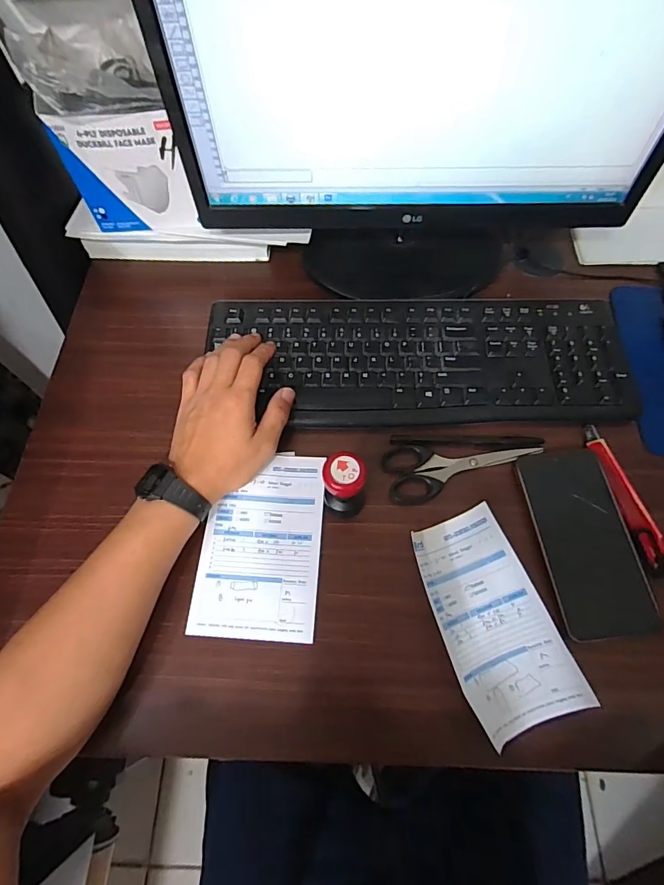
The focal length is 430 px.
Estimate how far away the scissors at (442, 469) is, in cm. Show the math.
Edge pixels: (387, 451), (542, 451)
Actual size across the line of sight ≈ 14.9 cm
Apparent size = 542 - 387 = 155 px
Depth = focal length × actual size / apparent size = 430 × 14.9 / 155 = 41.3 cm
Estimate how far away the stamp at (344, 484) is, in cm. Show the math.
Edge pixels: (344, 452), (344, 517)
Actual size across the line of sight ≈ 5.6 cm
Apparent size = 517 - 452 = 65 px
Depth = focal length × actual size / apparent size = 430 × 5.6 / 65 = 37.0 cm
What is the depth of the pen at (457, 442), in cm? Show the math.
Edge pixels: (389, 443), (544, 444)
Actual size across the line of sight ≈ 15.3 cm
Apparent size = √((544 - 389)² + (444 - 443)²) = 155 px
Depth = focal length × actual size / apparent size = 430 × 15.3 / 155 = 42.4 cm
